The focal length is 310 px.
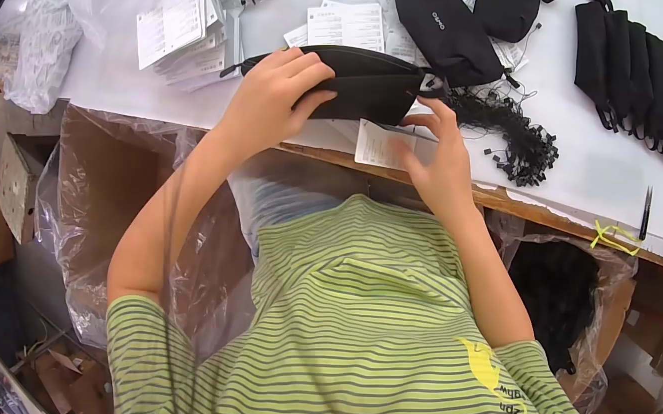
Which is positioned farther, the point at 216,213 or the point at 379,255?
the point at 216,213

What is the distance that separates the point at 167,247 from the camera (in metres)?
0.312

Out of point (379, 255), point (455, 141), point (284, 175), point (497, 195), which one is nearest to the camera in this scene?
point (455, 141)

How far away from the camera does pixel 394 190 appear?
19.13 inches

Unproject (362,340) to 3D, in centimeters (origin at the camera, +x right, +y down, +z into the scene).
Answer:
(2.5, 11.7, 25.2)

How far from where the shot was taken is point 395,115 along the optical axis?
0.334 metres

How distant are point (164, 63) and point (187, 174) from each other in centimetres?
16.4

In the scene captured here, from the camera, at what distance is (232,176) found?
0.543 m

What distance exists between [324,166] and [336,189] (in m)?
0.059

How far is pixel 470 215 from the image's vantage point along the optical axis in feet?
1.077

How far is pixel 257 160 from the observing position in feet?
1.770

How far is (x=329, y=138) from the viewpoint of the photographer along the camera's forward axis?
39.2 centimetres

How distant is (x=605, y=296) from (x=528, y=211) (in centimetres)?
71.3

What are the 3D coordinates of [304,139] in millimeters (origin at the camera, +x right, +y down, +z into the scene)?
(-37, -89, 402)

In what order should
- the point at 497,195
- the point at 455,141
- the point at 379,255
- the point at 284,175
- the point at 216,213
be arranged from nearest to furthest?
the point at 455,141 → the point at 379,255 → the point at 497,195 → the point at 284,175 → the point at 216,213

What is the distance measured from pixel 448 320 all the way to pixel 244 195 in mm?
364

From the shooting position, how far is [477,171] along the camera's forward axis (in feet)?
1.258

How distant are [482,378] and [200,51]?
0.458m

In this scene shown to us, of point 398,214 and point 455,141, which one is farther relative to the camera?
point 398,214

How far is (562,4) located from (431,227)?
0.444 meters

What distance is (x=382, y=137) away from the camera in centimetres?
35.7

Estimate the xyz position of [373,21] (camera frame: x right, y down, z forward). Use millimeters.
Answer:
(50, -247, 354)

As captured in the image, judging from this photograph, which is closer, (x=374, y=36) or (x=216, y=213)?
(x=374, y=36)
